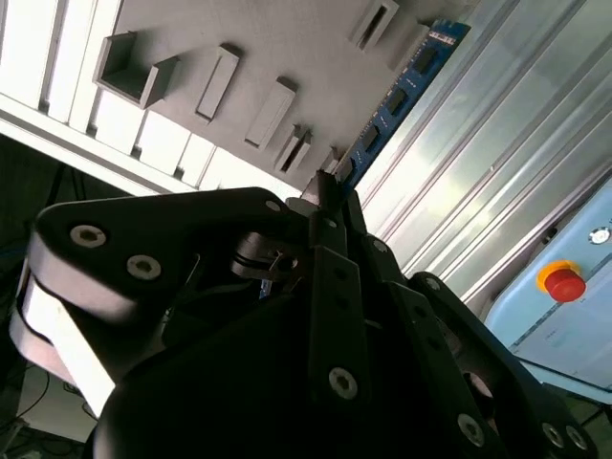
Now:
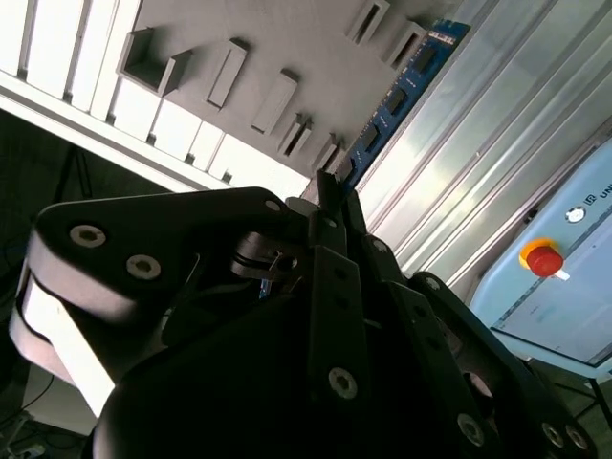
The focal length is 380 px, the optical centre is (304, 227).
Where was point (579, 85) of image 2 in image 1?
[605, 94]
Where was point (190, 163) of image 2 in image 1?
[179, 178]
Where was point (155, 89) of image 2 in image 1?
[137, 100]
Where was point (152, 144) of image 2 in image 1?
[137, 158]
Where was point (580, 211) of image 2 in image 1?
[605, 232]
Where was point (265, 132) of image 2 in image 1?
[260, 146]
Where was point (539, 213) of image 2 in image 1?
[559, 233]
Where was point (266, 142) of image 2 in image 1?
[261, 156]
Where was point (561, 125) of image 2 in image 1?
[585, 138]
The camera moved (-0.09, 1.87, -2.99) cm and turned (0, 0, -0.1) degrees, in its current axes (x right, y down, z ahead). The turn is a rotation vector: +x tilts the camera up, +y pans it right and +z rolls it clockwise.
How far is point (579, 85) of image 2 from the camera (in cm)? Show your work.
In image 1: (605, 94)
Lens distortion: small
Without the rotation = (605, 94) rotated by (0, 0, 0.1) degrees = (605, 95)
Shift in x = 605 - 579 = 26 px
Pixels from centre = 605 - 304 = 301 px
Depth = (focal length * move right - pixels from centre * move ahead) / shift = (380 * (-0.09) - 301 * (-2.99)) / 26 = (-34.2 - (-899.99)) / 26 = 865.79 / 26 = 33.3 cm
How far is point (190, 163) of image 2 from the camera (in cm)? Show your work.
In image 1: (179, 178)
Lens distortion: small
Without the rotation = (179, 178) rotated by (0, 0, 0.1) degrees = (179, 178)
Shift in y = 178 - 163 = 15 px
Pixels from centre = 178 - 227 = -49 px
Depth = (focal length * move down - pixels from centre * move ahead) / shift = (380 * 1.87 - (-49) * (-2.99)) / 15 = (710.6 - 146.51) / 15 = 564.09 / 15 = 37.6 cm
